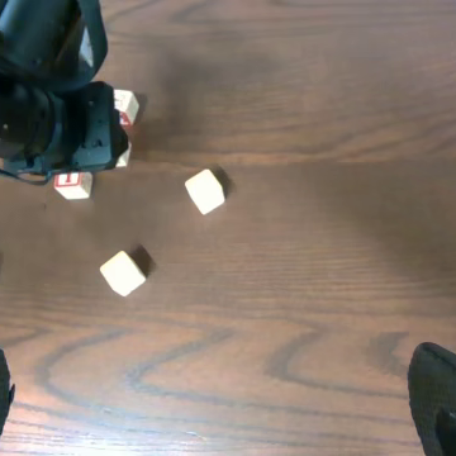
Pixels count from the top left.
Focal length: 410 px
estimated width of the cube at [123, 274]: 32 millimetres
